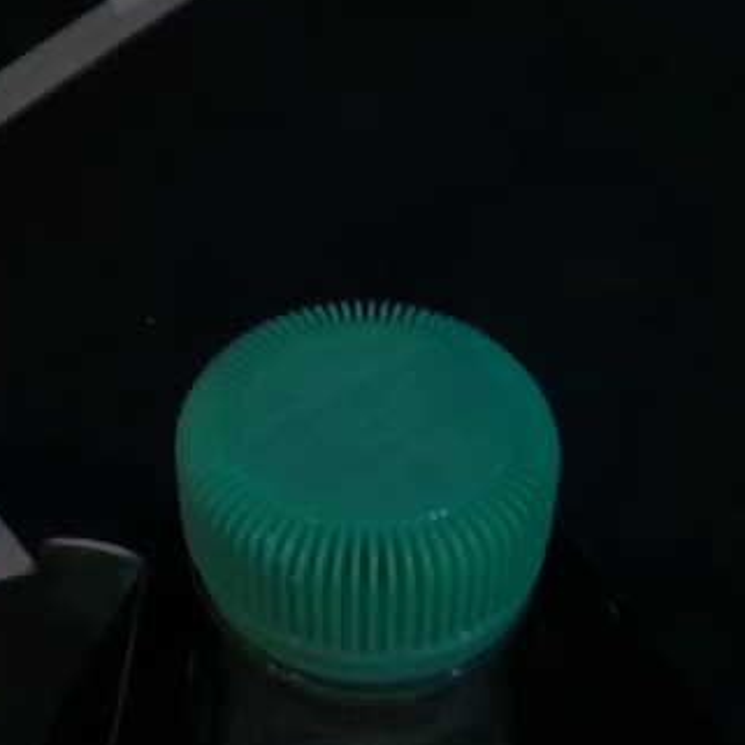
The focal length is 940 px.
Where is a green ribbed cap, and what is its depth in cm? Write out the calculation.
Location: (367, 451)
Opposite edges: (367, 305), (367, 683)
Apparent span = 683 - 305 = 378 px
Real span ≈ 2.9 cm
Depth = focal length * real span / apparent span = 940 * 2.9 / 378 = 7.2 cm
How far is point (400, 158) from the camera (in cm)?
60.0
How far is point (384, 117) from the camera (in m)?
0.60
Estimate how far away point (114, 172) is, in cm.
59.9
